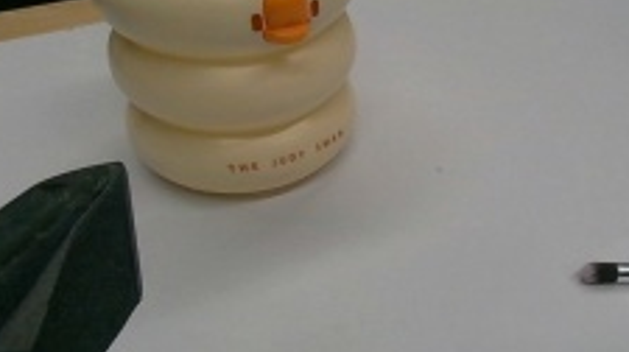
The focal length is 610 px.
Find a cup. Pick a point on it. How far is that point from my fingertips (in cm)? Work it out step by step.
Where the fingertips would meet: at (424, 197), depth ≈ 11.4 cm
Cup: at (227, 43), depth ≈ 21.0 cm
Forward = object depth - fingertip depth = 21.0 - 11.4 = 9.6 cm
Right of the fingertips ≈ -6.0 cm
Down from the fingertips ≈ -4.7 cm
Distance = √(forward² + right² + down²) = √(9.6² + (-6.0)² + (-4.7)²) = 12.3 cm
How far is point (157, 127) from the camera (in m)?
0.244
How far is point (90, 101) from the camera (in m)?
0.317
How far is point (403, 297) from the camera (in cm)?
22.0
